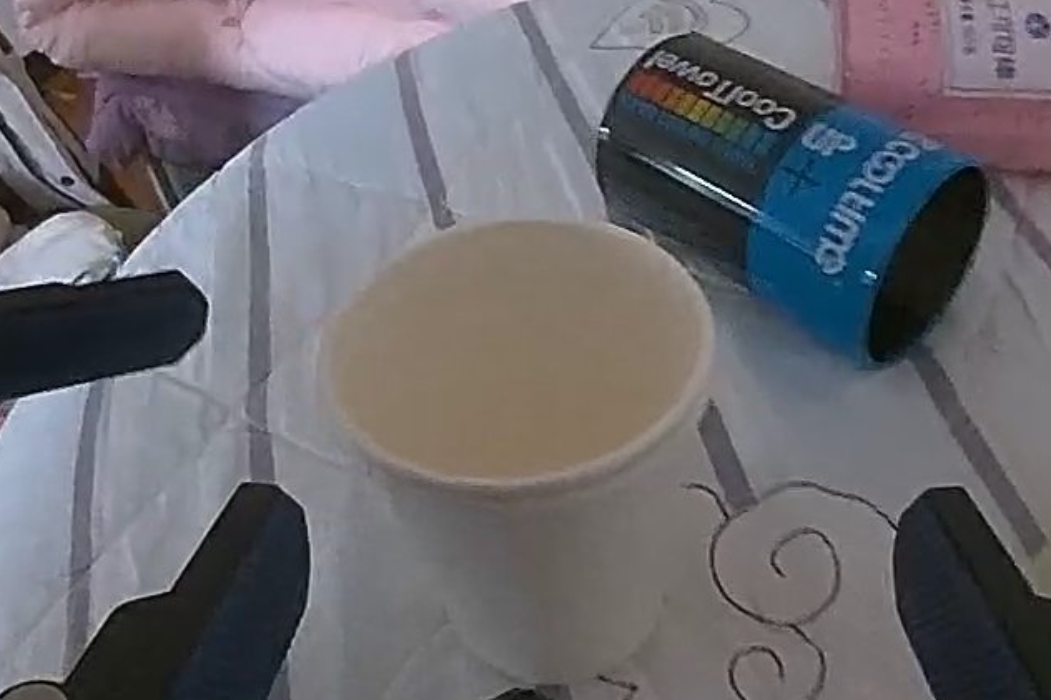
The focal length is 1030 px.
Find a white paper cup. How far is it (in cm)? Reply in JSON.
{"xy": [518, 374], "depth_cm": 18.6}
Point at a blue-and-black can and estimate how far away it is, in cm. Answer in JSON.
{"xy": [814, 202], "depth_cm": 26.7}
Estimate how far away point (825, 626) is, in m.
0.229
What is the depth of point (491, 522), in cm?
17.1
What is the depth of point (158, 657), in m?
0.080
